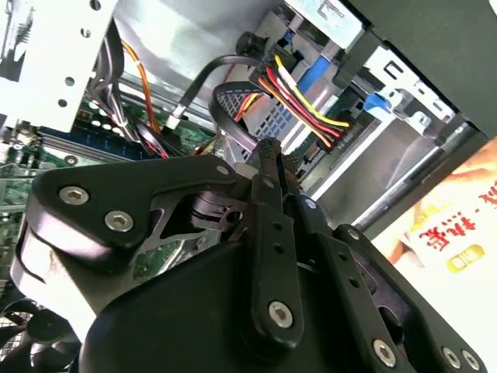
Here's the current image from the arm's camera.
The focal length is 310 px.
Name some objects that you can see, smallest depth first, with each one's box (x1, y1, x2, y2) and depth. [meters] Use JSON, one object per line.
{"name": "multicolored wire bundle", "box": [258, 55, 349, 148], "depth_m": 0.166}
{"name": "multicolored wire bundle", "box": [234, 93, 259, 121], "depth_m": 0.241}
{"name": "orange wire", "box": [121, 40, 161, 133], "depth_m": 0.254}
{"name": "black cooling fan", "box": [0, 299, 81, 373], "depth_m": 0.301}

